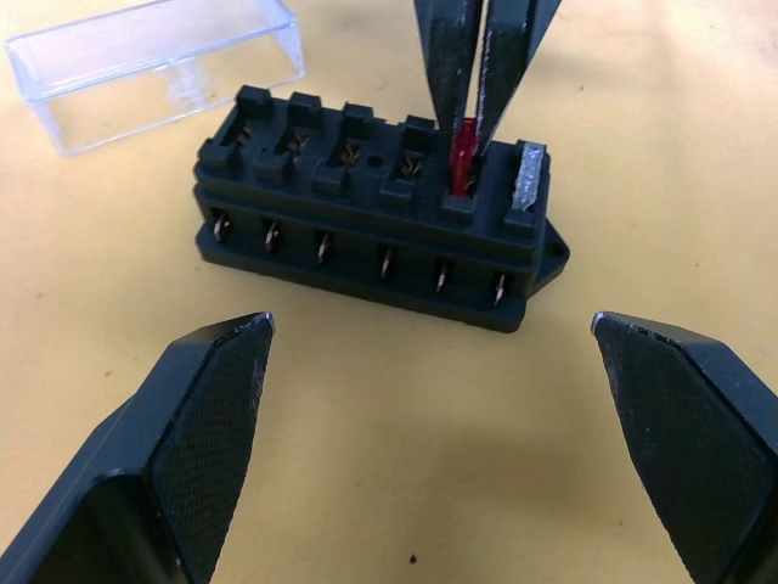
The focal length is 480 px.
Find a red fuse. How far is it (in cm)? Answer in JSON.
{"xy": [463, 169], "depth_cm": 11.8}
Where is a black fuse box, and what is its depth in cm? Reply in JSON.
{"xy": [364, 207], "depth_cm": 11.7}
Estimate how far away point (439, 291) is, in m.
0.125
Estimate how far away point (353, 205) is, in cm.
11.7
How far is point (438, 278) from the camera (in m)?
0.125
